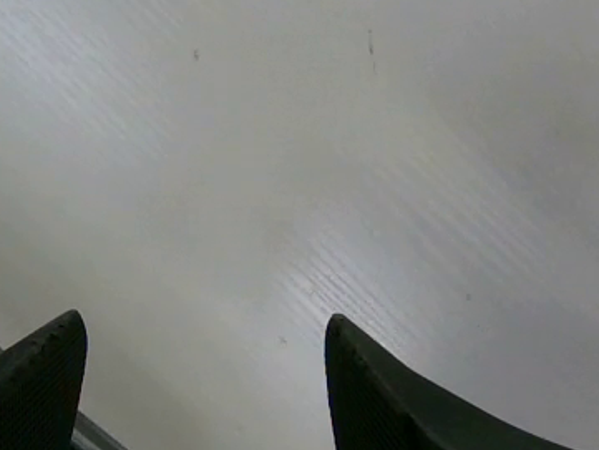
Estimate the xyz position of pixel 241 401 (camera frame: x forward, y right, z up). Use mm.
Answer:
(334, -30, -91)

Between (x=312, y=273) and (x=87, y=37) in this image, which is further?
(x=312, y=273)

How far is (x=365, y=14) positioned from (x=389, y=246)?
9.8 cm

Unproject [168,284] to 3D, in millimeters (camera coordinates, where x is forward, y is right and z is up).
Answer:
(313, -64, -29)

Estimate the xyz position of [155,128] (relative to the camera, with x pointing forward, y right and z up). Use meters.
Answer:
(0.284, -0.064, 0.042)

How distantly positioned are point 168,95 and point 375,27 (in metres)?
0.090

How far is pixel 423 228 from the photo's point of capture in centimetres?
28.8

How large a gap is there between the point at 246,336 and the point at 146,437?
0.091 meters

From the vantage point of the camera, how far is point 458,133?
27.2 cm

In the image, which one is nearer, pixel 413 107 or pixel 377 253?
pixel 413 107

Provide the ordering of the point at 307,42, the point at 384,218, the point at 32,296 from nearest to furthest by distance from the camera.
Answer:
1. the point at 307,42
2. the point at 384,218
3. the point at 32,296

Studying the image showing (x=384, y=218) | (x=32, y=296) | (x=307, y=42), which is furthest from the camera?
(x=32, y=296)

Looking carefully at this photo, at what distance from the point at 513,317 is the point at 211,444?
16.9 cm

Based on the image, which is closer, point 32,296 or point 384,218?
point 384,218

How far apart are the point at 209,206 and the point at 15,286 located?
0.117 metres

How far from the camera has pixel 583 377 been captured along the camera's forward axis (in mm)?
307

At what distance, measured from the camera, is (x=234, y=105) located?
10.89 inches

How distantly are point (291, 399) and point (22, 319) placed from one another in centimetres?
14.8

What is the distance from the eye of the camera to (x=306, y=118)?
27.6cm

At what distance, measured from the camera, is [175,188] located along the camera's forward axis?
0.963ft

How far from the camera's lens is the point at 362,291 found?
30.3 centimetres

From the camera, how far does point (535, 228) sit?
0.283 m

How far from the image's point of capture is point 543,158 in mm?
272
